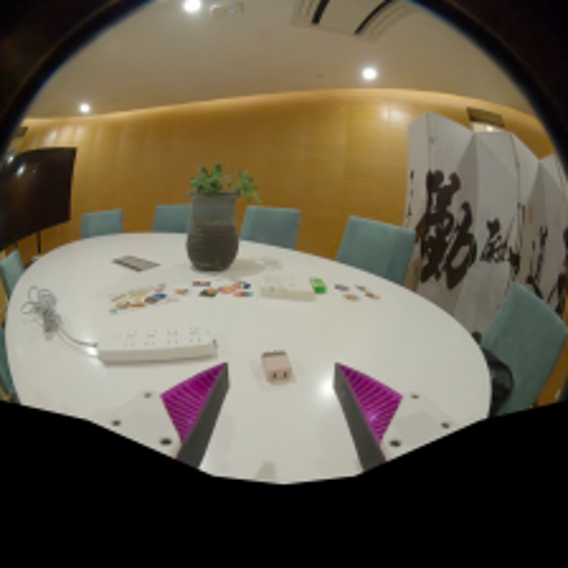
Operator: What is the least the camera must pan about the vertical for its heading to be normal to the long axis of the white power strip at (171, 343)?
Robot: 24°
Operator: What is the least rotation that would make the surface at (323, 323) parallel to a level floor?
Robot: 0°
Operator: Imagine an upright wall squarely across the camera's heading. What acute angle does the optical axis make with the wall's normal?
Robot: 21°
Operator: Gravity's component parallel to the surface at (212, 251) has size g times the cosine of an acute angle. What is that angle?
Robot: 1°
